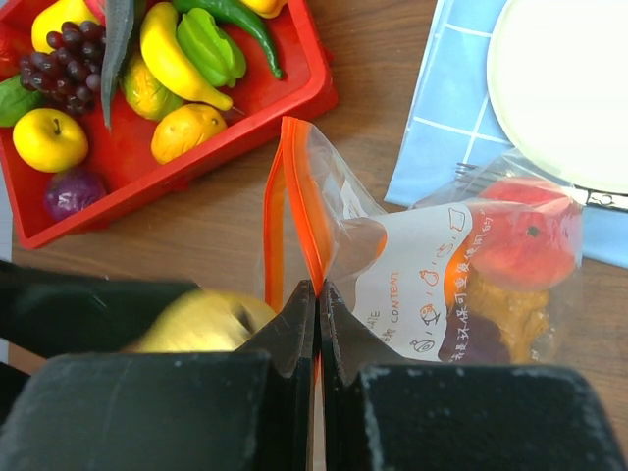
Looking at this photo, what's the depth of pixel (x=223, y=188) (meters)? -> 0.44 m
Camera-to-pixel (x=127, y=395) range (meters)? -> 0.03 m
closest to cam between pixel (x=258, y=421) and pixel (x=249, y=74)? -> pixel (x=258, y=421)
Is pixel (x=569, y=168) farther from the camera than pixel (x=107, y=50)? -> no
